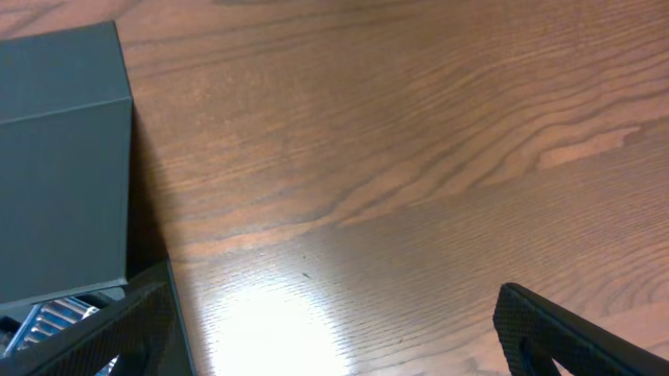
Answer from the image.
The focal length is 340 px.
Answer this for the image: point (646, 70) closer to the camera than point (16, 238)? nope
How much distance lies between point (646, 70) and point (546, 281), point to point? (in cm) 25.3 cm
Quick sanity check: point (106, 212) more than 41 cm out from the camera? nope
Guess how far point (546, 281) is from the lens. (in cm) 37.1 cm
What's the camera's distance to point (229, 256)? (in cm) 35.2 cm
